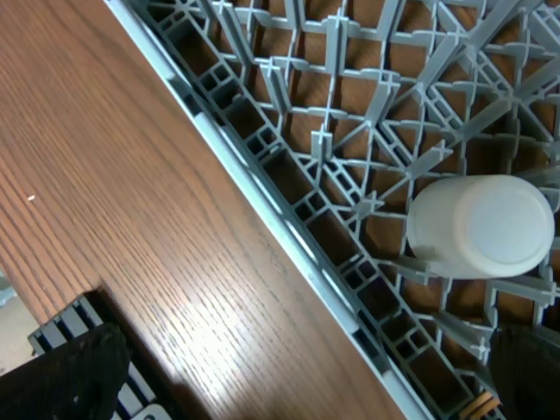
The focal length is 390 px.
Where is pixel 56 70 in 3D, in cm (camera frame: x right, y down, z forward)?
(-20.3, -12.7, 36.4)

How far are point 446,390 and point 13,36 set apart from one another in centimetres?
49.0

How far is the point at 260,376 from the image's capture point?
1.048 ft

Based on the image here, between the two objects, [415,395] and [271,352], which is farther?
[271,352]

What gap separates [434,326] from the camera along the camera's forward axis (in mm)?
294

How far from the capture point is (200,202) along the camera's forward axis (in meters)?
0.34

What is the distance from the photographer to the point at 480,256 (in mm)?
205

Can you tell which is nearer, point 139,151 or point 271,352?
point 271,352

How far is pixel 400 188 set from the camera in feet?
1.00

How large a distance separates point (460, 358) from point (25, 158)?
1.346 ft

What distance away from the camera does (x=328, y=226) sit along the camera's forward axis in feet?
1.02

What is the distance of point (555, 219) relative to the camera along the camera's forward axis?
29.4 centimetres

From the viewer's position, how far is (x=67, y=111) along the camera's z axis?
1.179 feet

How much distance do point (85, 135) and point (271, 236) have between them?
0.627 feet

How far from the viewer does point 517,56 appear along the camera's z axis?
11.88 inches

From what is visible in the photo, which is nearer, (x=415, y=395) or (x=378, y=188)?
(x=415, y=395)

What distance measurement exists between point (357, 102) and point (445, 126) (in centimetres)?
7.4

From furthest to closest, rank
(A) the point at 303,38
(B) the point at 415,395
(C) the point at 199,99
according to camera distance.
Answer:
(A) the point at 303,38 → (C) the point at 199,99 → (B) the point at 415,395

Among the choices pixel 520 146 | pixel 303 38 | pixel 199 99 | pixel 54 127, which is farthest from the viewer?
pixel 54 127

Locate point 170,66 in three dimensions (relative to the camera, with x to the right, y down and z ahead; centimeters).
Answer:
(-6.8, -9.0, 24.6)

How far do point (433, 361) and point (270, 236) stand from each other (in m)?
0.16

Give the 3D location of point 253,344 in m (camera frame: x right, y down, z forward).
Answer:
(-0.021, 0.112, 0.323)

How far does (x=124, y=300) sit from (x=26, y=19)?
10.84 inches
